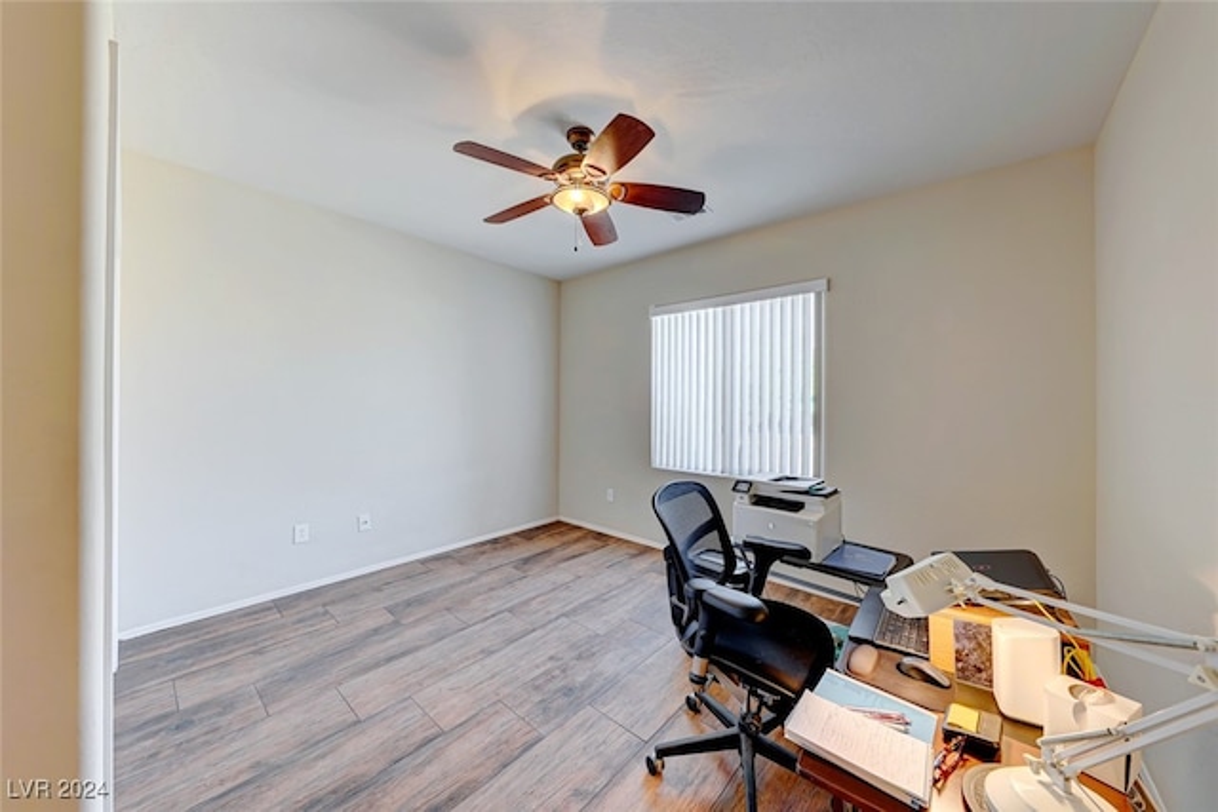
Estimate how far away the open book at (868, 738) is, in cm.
82.3
